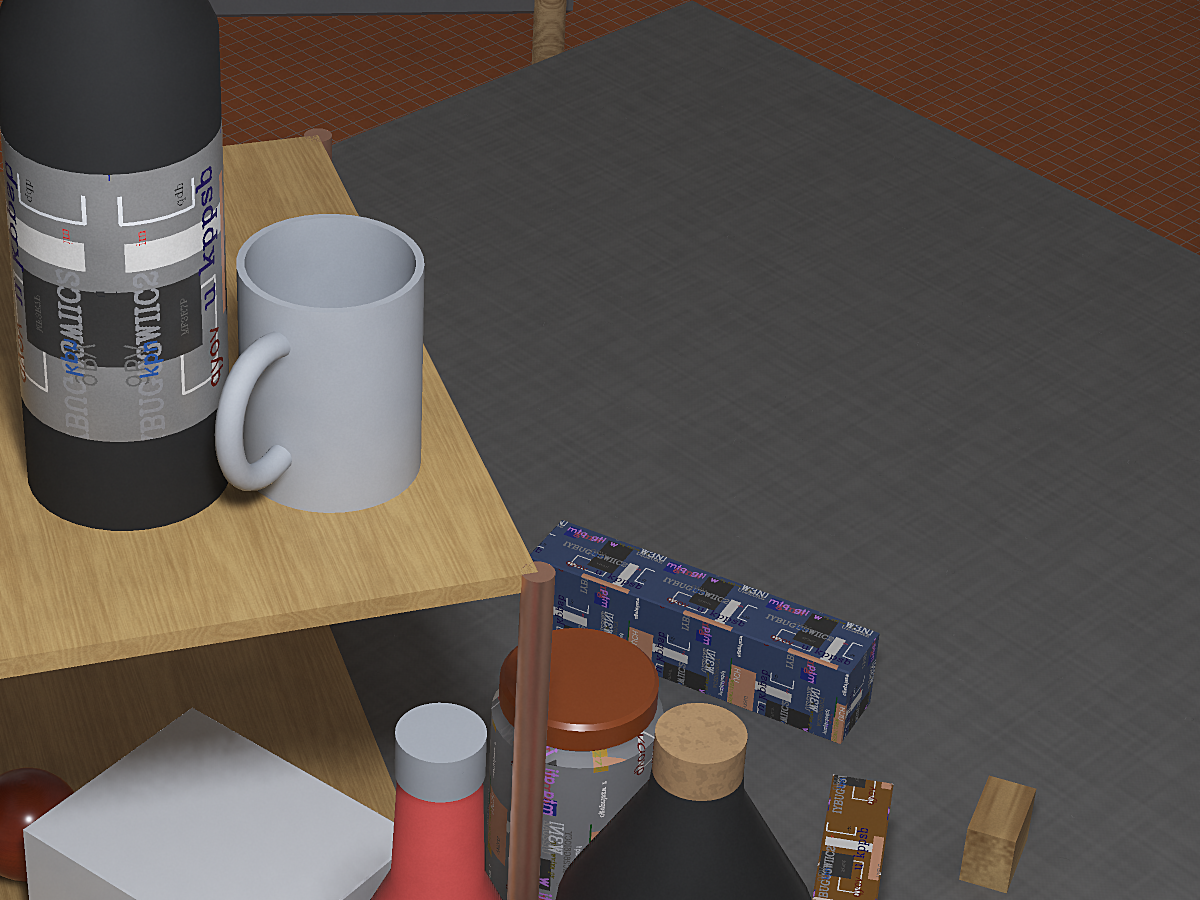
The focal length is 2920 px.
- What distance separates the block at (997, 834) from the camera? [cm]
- ~132 cm
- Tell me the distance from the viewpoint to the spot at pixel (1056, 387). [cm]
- ~168 cm
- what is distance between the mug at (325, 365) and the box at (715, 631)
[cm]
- ~42 cm
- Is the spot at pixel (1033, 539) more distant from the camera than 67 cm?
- Yes
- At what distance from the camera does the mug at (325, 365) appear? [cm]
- ~105 cm
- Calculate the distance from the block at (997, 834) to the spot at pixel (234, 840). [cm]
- ~35 cm
